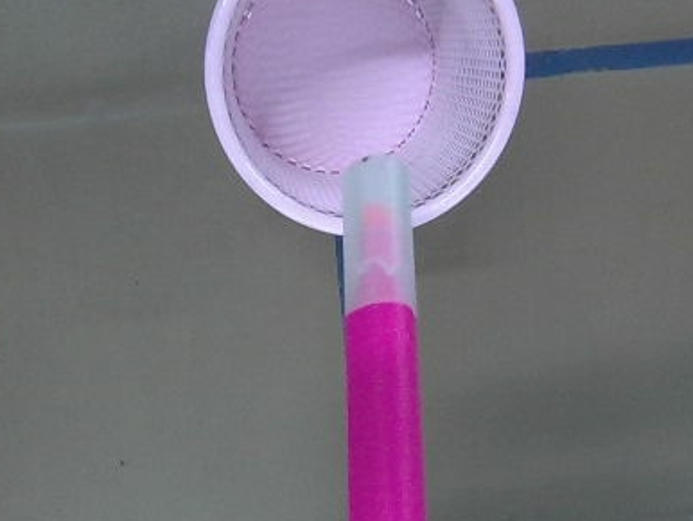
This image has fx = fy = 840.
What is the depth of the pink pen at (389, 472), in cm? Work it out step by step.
True span ~ 1.4 cm
Edges: (348, 474), (421, 471)
Span in the image = sqrt((421 - 348)**2 + (474 - 471)**2) = 73 px
Depth = focal length * true span / span in the image = 840 * 1.4 / 73 = 16.1 cm
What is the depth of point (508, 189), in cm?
34.8
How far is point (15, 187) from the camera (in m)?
0.330
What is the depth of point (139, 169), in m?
0.332
